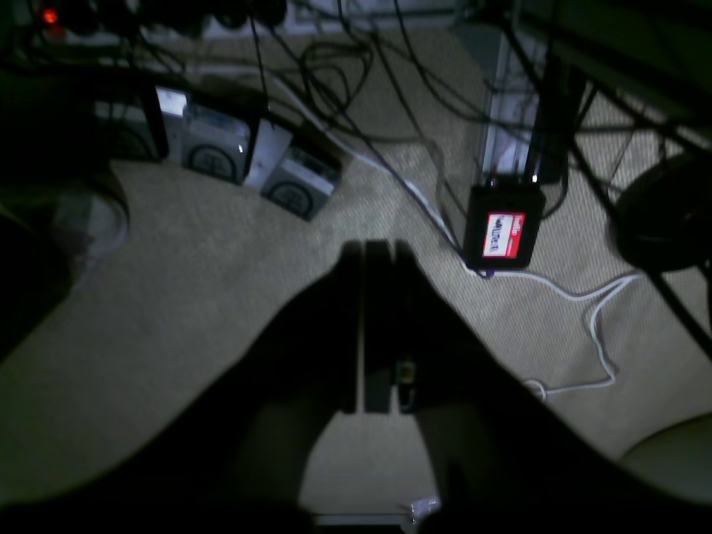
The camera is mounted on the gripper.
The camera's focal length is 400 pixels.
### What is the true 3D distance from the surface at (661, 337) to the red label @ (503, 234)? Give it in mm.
A string stretched from the surface at (661, 337) to the red label @ (503, 234) would measure 514 mm.

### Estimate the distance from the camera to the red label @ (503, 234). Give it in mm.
The camera sees the red label @ (503, 234) at a depth of 622 mm.

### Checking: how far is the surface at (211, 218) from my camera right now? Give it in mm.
The distance between the lens and the surface at (211, 218) is 730 mm.

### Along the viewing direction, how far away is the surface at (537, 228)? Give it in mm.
Relative to the camera, the surface at (537, 228) sits at a depth of 616 mm.

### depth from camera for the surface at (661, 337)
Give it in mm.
The distance between the camera and the surface at (661, 337) comes out to 832 mm.

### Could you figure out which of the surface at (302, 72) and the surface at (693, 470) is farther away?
Ranking the surface at (302, 72) and the surface at (693, 470) by depth, the farther comes out as the surface at (693, 470).

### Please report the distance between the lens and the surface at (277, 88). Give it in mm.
The distance from the camera to the surface at (277, 88) is 610 mm.

